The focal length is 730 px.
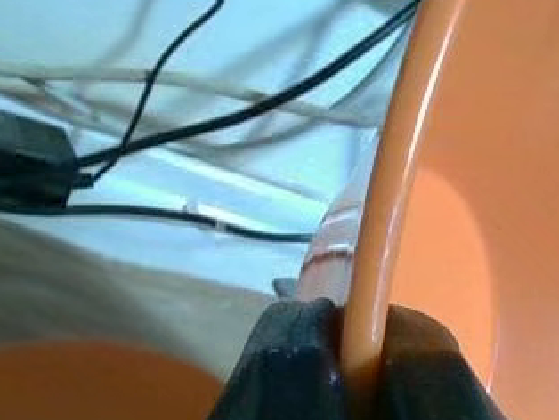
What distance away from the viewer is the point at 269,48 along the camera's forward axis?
469 mm

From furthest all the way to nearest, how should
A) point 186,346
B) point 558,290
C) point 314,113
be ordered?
point 314,113 → point 186,346 → point 558,290

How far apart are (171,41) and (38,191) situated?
0.123 m

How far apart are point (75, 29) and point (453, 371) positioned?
1.311ft

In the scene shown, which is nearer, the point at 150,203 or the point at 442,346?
the point at 442,346

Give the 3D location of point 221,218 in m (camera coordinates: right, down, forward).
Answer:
(-0.040, 0.007, 0.493)

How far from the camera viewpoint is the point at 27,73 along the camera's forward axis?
41.7 centimetres

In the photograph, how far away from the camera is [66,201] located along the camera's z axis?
41.5 cm

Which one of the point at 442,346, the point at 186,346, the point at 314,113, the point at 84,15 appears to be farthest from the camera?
the point at 314,113

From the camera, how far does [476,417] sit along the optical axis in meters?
0.068

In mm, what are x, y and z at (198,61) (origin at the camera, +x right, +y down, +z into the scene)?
(-51, -91, 457)

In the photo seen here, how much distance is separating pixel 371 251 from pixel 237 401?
22mm

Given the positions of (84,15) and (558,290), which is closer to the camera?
(558,290)

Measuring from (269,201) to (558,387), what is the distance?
0.312 metres

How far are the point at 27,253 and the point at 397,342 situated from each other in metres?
0.287

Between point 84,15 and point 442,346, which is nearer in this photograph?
point 442,346

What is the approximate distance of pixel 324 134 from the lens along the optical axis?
0.510 m

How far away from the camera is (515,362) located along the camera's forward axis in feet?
0.716

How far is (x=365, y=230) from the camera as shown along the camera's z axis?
0.260 feet

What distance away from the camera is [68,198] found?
0.422 metres

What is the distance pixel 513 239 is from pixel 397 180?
0.480 ft

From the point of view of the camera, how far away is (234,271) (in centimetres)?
44.6

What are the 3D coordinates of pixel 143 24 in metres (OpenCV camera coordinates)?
(-0.082, -0.110, 0.438)
